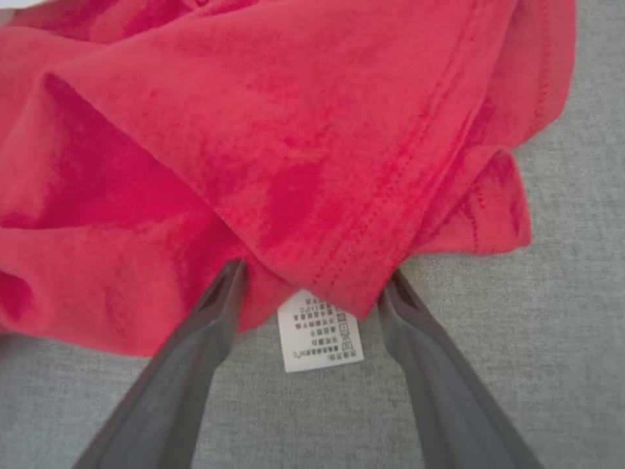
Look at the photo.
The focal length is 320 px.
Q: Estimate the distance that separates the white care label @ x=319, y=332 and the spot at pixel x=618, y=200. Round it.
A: Roughly 12 centimetres.
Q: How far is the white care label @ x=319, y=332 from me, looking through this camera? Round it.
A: Roughly 11 centimetres.
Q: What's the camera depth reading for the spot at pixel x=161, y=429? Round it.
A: Roughly 6 centimetres.
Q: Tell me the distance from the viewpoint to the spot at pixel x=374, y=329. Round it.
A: Roughly 11 centimetres.
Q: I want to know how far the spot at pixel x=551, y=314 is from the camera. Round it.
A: Roughly 10 centimetres.
